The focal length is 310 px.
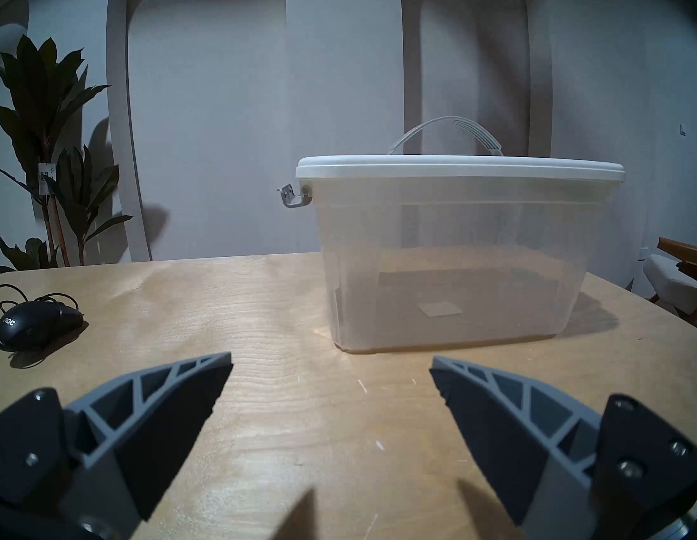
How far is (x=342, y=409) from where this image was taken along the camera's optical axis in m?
0.217

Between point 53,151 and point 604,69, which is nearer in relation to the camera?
point 53,151

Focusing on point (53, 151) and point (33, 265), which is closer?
point (33, 265)

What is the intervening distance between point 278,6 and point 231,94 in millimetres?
475

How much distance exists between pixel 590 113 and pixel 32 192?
2.681m

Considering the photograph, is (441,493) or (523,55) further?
(523,55)

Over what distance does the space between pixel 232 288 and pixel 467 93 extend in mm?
1642

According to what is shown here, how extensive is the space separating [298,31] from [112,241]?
4.100 feet

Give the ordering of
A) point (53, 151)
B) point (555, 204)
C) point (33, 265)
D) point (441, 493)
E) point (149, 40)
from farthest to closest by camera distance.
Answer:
point (149, 40) → point (53, 151) → point (33, 265) → point (555, 204) → point (441, 493)

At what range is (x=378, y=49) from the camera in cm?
123.3

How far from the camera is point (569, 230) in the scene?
26.4 centimetres

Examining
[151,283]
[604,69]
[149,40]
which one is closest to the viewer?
[151,283]

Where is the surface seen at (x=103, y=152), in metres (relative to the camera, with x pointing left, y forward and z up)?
(1.067, 1.166, 0.516)

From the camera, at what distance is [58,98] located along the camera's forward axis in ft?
2.963

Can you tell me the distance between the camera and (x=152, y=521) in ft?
0.420

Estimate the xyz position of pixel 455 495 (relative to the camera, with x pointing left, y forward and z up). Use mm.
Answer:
(-58, 151, -120)

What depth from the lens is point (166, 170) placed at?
1410mm

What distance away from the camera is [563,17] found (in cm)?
128.4

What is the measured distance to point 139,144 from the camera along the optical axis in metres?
1.356

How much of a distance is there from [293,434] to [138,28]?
1887mm

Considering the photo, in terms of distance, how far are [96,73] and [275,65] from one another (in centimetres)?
80.5

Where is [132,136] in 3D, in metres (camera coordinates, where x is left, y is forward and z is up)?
(1.049, 1.338, 0.657)

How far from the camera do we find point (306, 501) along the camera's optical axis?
0.492 ft
